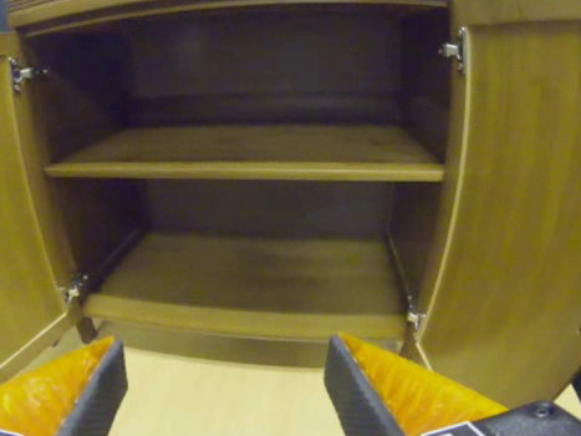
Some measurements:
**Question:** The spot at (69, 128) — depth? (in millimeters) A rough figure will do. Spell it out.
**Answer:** five hundred fifty-four millimetres

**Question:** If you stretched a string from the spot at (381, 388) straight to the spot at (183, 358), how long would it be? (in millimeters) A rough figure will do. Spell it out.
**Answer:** six hundred seven millimetres

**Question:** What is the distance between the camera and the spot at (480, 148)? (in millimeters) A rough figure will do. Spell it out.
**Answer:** three hundred seventy-six millimetres

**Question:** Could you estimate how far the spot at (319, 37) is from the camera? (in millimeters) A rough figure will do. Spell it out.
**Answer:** seven hundred nineteen millimetres

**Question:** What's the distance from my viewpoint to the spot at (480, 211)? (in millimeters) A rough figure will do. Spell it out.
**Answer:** three hundred eighty-eight millimetres

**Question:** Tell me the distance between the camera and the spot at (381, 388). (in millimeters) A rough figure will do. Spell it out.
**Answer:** one hundred fifteen millimetres

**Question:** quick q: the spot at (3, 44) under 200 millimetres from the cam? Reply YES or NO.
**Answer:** NO

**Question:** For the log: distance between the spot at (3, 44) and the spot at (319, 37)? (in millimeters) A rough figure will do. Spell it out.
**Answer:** five hundred seventy-eight millimetres

